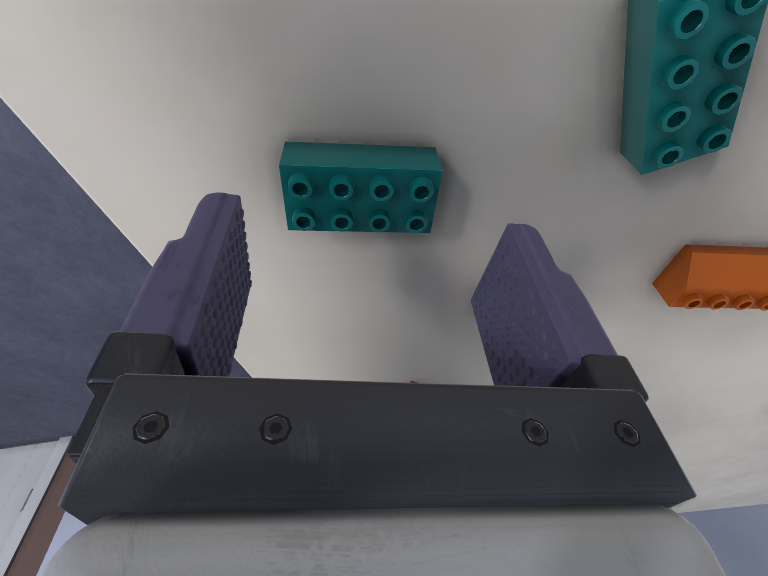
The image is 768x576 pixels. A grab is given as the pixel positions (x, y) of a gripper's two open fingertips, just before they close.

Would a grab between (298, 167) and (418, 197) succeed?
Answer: No

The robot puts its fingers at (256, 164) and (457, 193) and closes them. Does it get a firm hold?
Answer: Yes

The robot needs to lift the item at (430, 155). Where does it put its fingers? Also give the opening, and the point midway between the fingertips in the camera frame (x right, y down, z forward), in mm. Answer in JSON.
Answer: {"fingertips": [[264, 134], [443, 219]], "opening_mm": 88, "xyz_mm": [-9, -47, 170]}

